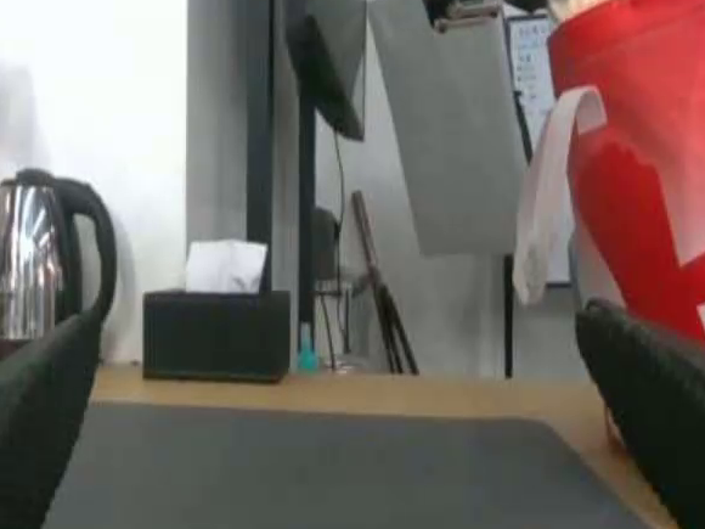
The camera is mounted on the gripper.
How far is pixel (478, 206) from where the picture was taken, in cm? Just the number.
184.6
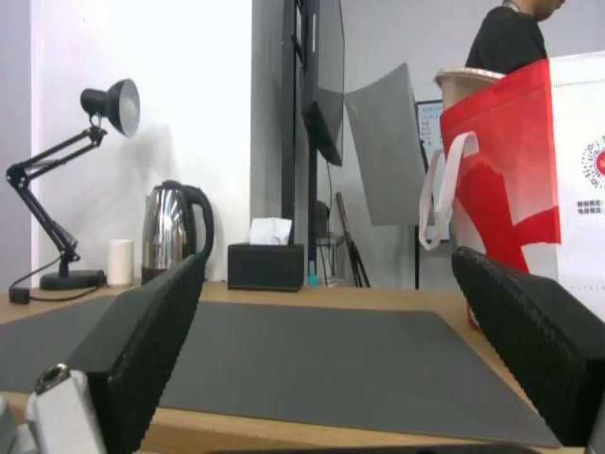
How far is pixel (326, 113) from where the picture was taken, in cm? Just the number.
100.3
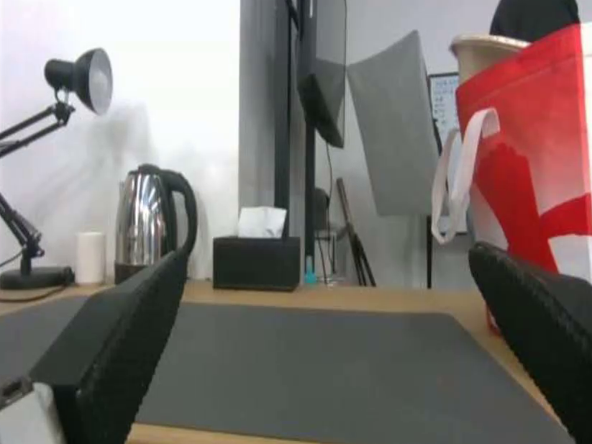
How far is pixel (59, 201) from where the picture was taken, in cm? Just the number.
108.0
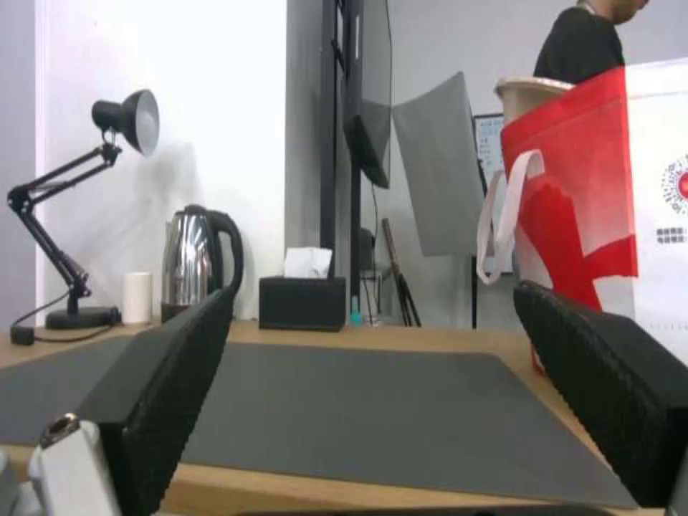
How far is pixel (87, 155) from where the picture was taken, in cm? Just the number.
83.1
